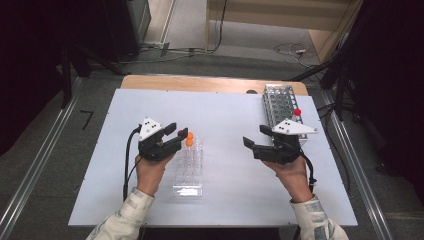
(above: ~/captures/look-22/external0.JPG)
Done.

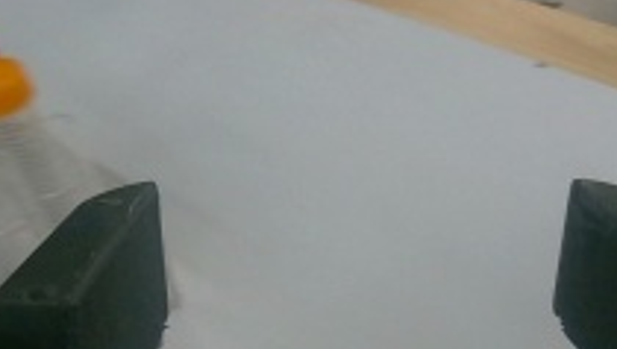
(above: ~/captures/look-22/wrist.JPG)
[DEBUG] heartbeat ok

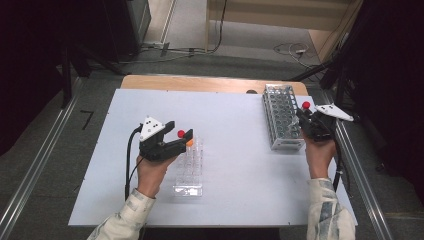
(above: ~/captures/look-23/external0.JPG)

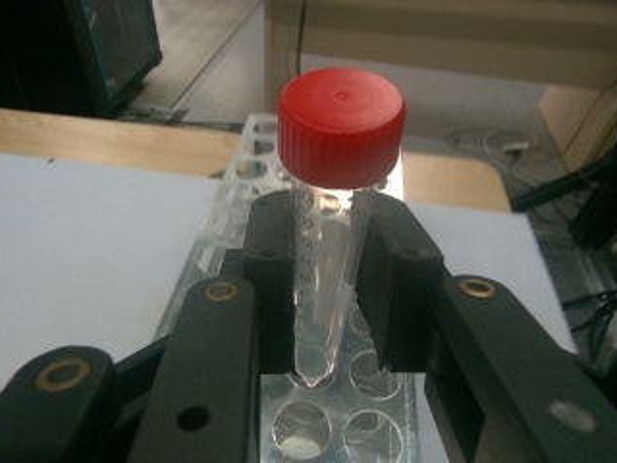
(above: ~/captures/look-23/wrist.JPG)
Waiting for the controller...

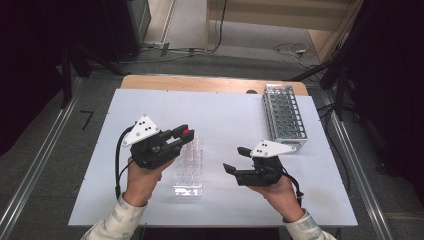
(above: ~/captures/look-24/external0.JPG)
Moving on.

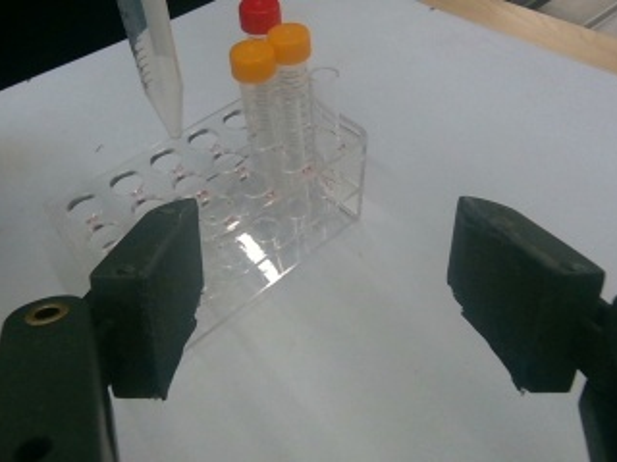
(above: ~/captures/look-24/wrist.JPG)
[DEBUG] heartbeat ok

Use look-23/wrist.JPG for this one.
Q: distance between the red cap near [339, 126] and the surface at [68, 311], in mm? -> 251
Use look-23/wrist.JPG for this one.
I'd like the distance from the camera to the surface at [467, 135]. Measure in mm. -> 1795
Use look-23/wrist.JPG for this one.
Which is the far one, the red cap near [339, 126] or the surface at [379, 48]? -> surface at [379, 48]
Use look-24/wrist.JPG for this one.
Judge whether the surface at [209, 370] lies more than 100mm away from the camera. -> yes
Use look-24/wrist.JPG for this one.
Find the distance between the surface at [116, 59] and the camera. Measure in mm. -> 423
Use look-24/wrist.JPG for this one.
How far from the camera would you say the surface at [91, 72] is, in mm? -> 409
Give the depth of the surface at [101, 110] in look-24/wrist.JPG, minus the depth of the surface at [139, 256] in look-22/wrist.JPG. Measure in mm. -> 284
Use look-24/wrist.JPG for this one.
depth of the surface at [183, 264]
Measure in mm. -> 88
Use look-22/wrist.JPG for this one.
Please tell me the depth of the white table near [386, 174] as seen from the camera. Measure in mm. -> 346
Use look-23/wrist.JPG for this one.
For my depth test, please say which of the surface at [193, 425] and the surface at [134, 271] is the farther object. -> surface at [134, 271]
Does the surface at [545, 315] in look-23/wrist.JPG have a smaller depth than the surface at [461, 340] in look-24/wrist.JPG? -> no
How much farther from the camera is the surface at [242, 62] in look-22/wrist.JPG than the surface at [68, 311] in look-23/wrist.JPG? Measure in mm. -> 182
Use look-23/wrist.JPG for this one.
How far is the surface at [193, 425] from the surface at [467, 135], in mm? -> 1923
